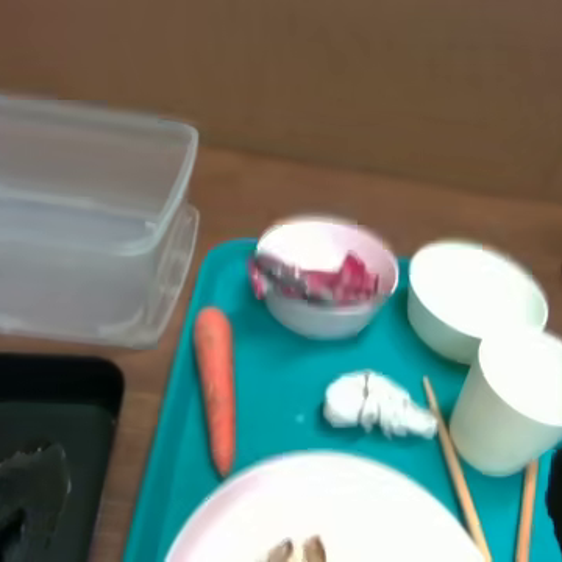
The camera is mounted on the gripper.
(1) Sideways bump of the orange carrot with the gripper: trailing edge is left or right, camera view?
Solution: Right
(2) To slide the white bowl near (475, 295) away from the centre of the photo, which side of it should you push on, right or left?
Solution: Left
